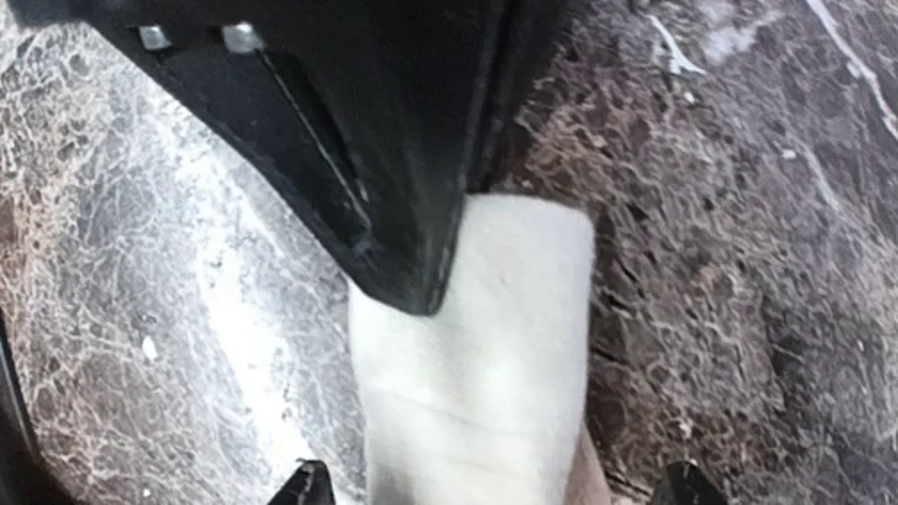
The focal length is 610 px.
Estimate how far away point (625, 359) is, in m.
0.13
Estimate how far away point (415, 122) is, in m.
0.06
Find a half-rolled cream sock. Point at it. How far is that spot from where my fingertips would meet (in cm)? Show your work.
Where the fingertips would meet: at (500, 502), depth ~ 8.1 cm
Half-rolled cream sock: at (472, 391), depth ~ 9.6 cm
Ahead = object depth - fingertip depth = 9.6 - 8.1 = 1.5 cm
Right of the fingertips ~ -0.4 cm
Down from the fingertips ~ -1.3 cm
Distance = sqrt(ahead**2 + right**2 + down**2) = sqrt(1.5**2 + (-0.4)**2 + (-1.3)**2) = 2.0 cm
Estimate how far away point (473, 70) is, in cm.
6.3
